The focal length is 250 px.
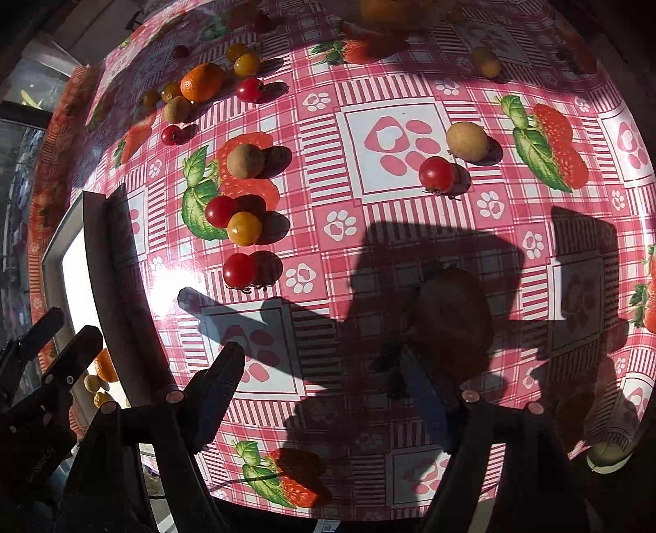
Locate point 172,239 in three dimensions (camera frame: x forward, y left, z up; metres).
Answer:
(0.179, 0.122, 0.033)

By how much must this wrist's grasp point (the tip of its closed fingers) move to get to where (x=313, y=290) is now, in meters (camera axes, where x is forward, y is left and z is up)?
(0.026, 0.006, 0.030)

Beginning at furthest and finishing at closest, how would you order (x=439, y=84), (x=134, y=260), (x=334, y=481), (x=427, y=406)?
1. (x=134, y=260)
2. (x=334, y=481)
3. (x=439, y=84)
4. (x=427, y=406)

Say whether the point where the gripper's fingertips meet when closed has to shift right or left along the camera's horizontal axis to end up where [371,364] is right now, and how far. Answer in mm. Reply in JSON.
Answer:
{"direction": "right", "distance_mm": 30}

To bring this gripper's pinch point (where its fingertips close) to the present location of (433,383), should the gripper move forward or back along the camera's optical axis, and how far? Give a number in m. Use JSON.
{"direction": "back", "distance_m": 0.050}

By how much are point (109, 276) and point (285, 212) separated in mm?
201

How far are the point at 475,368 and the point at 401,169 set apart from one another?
0.444 feet

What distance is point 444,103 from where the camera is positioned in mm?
128

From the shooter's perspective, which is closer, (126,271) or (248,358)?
(248,358)

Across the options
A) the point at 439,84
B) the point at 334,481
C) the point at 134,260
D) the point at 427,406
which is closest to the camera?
the point at 427,406

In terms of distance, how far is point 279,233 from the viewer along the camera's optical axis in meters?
0.158

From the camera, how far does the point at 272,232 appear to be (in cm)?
15.9

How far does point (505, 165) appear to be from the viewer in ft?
0.402

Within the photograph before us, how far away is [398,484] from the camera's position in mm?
150

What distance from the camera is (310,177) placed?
0.497 feet

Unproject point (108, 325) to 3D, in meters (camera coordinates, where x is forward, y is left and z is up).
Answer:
(0.175, 0.204, -0.044)

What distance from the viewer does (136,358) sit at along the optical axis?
0.197 meters

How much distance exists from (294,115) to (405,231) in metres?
0.112

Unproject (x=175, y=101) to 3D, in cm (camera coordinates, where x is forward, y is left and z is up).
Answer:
(14.9, 12.7, 15.5)

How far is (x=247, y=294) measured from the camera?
0.546 ft

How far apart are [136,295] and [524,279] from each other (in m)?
0.316

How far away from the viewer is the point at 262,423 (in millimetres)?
171

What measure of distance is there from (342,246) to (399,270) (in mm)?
37

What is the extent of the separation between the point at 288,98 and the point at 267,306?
0.503 ft

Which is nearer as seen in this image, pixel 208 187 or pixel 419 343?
pixel 419 343

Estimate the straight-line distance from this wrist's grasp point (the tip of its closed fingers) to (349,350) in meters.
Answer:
0.030

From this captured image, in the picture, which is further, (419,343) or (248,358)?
(248,358)
